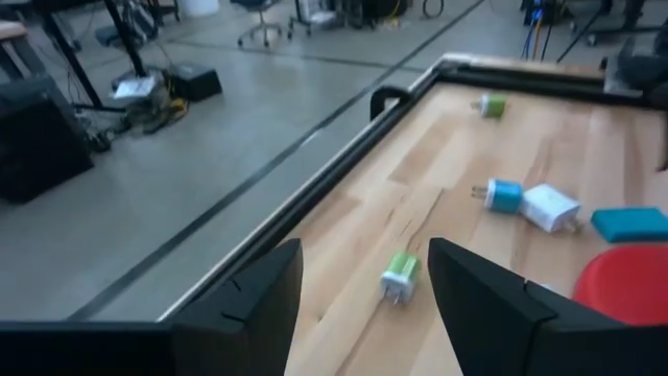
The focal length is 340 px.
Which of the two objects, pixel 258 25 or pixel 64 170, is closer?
pixel 64 170

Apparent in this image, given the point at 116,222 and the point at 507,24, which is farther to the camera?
the point at 507,24

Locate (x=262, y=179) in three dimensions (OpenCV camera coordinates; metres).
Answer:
(-0.423, -0.067, 1.924)

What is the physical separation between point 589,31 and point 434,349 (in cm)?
401.1

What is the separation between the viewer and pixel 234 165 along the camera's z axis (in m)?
2.063

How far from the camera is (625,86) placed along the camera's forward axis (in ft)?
1.820

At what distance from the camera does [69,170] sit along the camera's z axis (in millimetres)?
2156

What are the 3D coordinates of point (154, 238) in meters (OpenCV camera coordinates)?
(-0.888, 0.233, 1.638)

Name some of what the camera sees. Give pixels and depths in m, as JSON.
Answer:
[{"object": "green plug", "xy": [399, 276], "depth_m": 0.300}]

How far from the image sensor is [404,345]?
0.283 metres

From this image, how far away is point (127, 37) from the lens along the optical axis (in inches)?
104.86

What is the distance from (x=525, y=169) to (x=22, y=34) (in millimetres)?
2916

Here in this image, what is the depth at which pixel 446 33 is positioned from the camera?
3.605 m

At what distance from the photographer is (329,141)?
85.37 inches

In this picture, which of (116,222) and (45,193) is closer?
(116,222)

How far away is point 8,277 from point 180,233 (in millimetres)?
783

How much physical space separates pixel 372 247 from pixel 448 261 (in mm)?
283

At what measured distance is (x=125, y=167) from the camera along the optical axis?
2190mm
